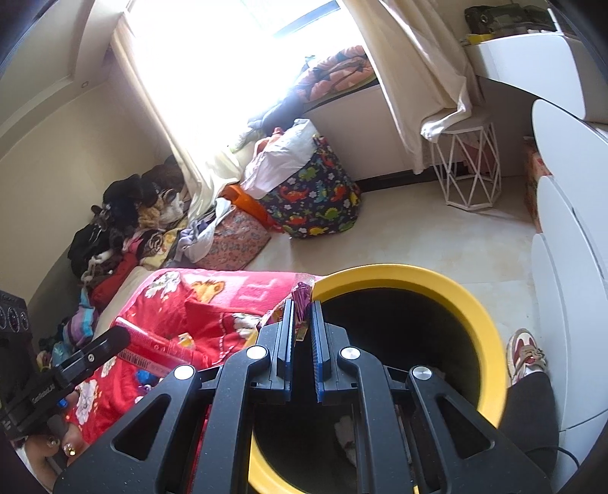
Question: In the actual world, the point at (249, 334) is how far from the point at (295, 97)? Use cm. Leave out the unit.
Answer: 136.1

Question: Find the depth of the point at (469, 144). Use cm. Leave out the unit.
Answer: 72.8

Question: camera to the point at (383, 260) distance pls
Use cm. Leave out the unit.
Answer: 99.9

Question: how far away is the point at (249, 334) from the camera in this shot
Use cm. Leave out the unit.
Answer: 31.2

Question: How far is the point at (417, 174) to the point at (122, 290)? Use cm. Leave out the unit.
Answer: 191.2

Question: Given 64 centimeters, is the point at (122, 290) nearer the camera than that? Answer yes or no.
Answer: no

